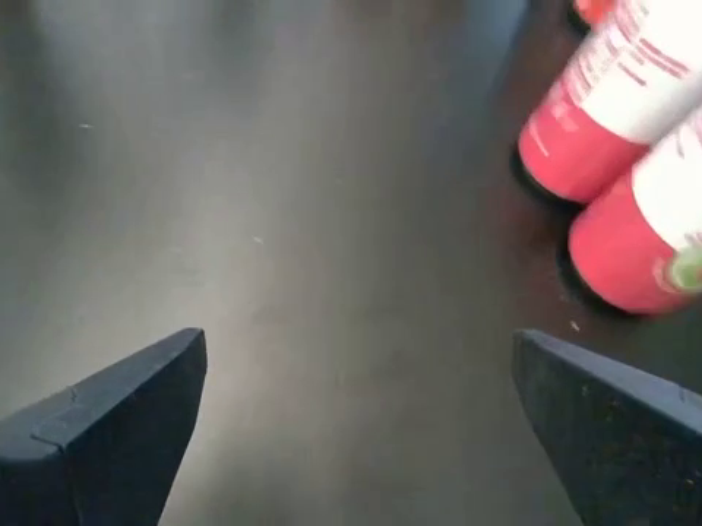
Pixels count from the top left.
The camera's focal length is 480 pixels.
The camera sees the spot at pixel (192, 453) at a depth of 19.0 cm.
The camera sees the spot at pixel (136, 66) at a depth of 27.3 cm.
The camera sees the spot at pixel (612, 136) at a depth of 22.6 cm.
